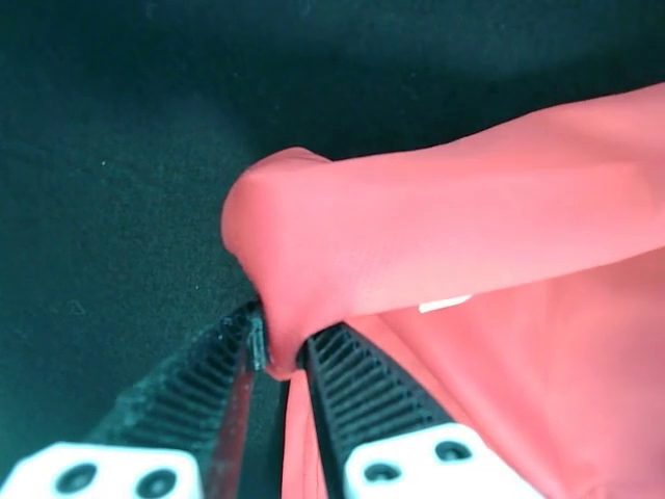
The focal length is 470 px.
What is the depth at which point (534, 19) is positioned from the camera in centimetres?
19.4

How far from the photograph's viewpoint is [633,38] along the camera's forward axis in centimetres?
18.7

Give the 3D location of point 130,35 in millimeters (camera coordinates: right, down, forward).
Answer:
(-80, -83, 186)

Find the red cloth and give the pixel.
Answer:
[343, 238]

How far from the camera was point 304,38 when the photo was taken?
0.632ft

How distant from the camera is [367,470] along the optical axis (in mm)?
74

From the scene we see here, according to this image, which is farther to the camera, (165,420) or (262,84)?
(262,84)

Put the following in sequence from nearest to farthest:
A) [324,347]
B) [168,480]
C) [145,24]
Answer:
[168,480], [324,347], [145,24]

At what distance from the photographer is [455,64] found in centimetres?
20.2

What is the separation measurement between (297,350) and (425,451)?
5.1 cm

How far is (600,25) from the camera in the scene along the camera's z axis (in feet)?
0.622

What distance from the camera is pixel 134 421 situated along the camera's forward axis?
0.080 metres

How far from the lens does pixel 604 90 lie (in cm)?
19.1

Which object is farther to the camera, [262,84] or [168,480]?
[262,84]

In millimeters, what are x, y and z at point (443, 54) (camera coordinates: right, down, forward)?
(47, -82, 202)

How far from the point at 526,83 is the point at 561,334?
0.105 m

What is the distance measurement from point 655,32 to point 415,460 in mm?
199

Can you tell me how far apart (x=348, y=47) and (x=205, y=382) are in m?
0.156
